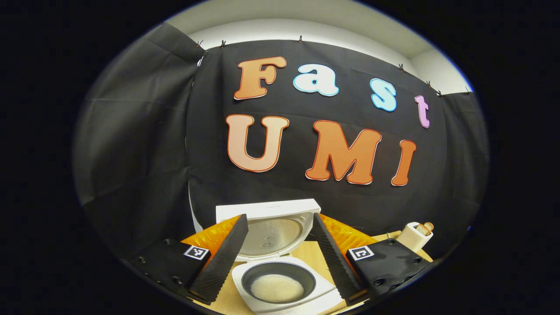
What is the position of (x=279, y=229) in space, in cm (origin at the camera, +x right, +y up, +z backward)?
(0.1, -17.7, -27.7)

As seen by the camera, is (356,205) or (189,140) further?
(189,140)

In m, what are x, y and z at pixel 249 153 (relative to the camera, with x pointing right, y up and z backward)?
(-0.146, 0.030, -0.689)

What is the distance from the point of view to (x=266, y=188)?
69.7 cm

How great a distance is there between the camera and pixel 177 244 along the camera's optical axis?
6.3 cm

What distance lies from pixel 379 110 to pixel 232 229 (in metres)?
0.818

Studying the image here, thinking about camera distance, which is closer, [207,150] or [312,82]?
[312,82]

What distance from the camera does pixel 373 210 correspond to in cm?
61.1

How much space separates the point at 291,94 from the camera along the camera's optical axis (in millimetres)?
618

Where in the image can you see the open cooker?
[280,280]

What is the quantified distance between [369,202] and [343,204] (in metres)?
0.162

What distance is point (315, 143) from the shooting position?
0.622 metres

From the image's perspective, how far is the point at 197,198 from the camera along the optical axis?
0.781 metres

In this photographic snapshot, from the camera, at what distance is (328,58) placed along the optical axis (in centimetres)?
56.6

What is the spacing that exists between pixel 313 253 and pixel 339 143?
0.612 m

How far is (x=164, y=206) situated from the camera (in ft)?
1.753

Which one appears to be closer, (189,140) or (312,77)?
(312,77)

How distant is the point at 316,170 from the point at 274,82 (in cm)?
54.7
